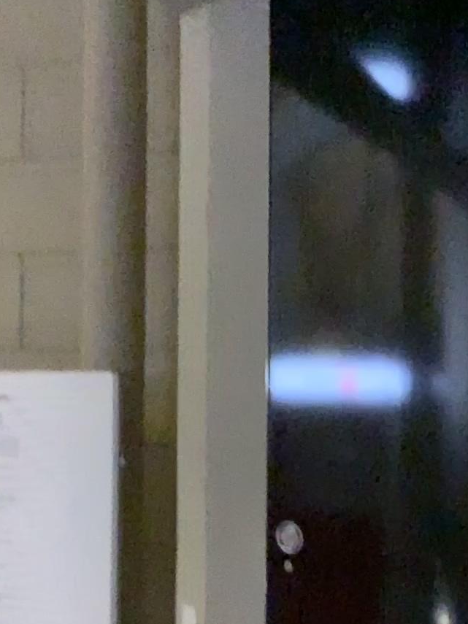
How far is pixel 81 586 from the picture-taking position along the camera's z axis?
151 inches

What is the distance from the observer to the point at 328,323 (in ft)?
10.4

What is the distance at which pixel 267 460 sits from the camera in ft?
10.6

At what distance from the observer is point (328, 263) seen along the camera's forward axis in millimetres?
3176

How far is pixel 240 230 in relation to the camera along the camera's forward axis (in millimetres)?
3322

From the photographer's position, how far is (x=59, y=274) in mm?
4852

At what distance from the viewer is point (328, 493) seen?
10.3 feet

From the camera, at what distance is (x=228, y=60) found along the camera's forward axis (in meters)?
3.35

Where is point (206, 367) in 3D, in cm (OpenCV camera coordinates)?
(-8, 16, 340)

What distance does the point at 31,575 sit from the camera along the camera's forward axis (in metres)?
3.94
